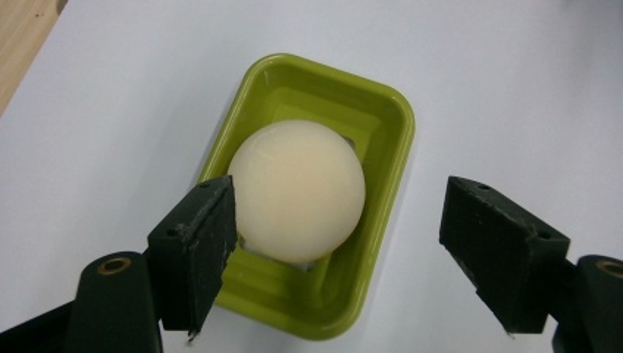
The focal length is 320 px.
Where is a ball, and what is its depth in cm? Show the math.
Location: (297, 191)
Edge pixels: (288, 121), (310, 263)
Size in pixels = √((310 − 288)² + (263 − 121)²) = 144 px
Real size ≈ 6.7 cm
Depth = focal length × real size ÷ size in pixels = 320 × 6.7 ÷ 144 = 14.9 cm
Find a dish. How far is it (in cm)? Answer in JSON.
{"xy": [382, 125], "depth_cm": 17.9}
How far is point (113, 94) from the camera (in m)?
0.199
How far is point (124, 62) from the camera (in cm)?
20.4
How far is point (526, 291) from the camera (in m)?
0.068
